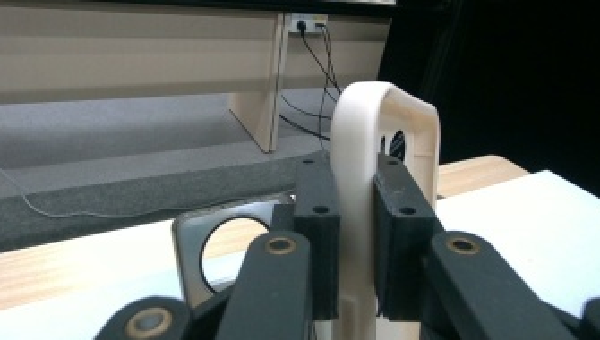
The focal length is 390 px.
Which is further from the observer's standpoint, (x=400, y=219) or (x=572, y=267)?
(x=572, y=267)

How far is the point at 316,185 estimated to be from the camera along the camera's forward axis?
9.2 cm

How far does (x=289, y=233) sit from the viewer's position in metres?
0.08

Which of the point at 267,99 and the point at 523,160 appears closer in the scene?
the point at 523,160

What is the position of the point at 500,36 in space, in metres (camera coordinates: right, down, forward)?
(0.668, -0.444, 1.248)

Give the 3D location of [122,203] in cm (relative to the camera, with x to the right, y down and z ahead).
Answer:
(-66.8, 12.4, 149.2)

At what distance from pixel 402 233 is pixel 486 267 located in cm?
1.7

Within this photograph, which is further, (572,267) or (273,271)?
(572,267)

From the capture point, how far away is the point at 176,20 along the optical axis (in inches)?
56.68

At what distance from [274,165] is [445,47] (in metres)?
0.90

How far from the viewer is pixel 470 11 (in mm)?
1308

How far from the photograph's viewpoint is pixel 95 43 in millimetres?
1384

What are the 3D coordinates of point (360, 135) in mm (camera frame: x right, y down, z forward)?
(15, -9, 95)

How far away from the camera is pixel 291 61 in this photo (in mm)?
1707

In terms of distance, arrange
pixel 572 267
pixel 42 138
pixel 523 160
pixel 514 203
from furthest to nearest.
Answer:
pixel 42 138
pixel 523 160
pixel 514 203
pixel 572 267

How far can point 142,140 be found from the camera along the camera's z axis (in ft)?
6.22

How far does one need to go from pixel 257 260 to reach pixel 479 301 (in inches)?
1.41

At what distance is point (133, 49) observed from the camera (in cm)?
144.0

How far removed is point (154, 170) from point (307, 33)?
34.57 inches

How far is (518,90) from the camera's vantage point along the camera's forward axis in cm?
123.1

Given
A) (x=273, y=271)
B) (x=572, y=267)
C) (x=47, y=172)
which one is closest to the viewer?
(x=273, y=271)

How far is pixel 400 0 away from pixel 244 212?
1321mm

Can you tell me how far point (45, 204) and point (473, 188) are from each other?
1451mm
